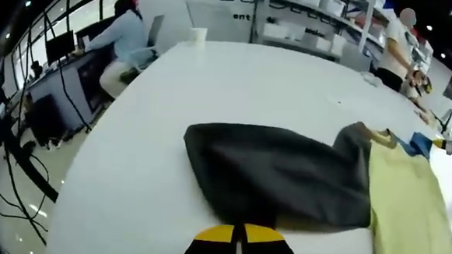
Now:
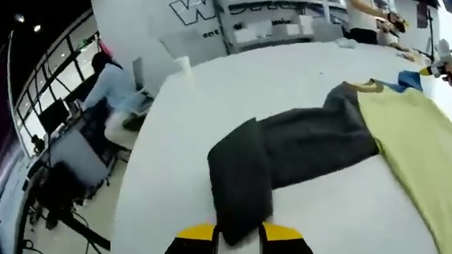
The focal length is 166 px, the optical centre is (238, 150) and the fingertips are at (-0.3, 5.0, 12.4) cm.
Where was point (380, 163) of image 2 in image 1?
[365, 237]
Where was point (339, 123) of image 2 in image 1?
[340, 170]
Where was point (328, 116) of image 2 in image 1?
[332, 158]
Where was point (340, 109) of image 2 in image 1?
[352, 158]
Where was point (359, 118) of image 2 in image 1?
[365, 175]
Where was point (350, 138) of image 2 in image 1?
[346, 195]
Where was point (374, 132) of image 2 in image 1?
[374, 198]
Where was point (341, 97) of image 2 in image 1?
[355, 143]
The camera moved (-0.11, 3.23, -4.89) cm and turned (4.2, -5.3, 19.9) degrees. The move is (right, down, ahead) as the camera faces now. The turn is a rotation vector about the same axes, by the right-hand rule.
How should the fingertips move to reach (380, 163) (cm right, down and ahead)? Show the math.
Same point in image 1: (365, 237)
Lens distortion: too large to triangulate
Depth by eye: about 14.9 cm
Right of the camera: about 17.7 cm
Down from the camera: about 1.6 cm
From the fingertips = (right, down, depth) - fingertips = (17.7, 1.6, 14.9) - (-0.3, 5.0, 12.4) = (18.0, -3.4, 2.5) cm
Would the fingertips close on that exact spot? no
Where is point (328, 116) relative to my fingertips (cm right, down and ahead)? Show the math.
Same point in image 1: (332, 158)
Lens distortion: significant, but it mostly cancels in the depth
Without the rotation = (332, 158) rotated by (-4.2, 5.3, -19.9) degrees = (352, 134)
Parallax in x = 352 - 328 = 24 px
Pixels from centre = 352 - 238 = 114 px
Depth = (focal length * move right - pixels from centre * move ahead) / parallax = (166 * (-0.11) - 114 * (-4.89)) / 24 = (-18.26 - (-557.46)) / 24 = 539.2 / 24 = 22.5 cm
Right of the camera: about 14.0 cm
Down from the camera: about -5.2 cm
From the fingertips = (right, down, depth) - fingertips = (14.0, -5.2, 22.5) - (-0.3, 5.0, 12.4) = (14.3, -10.2, 10.1) cm
Would the fingertips close on that exact spot? no
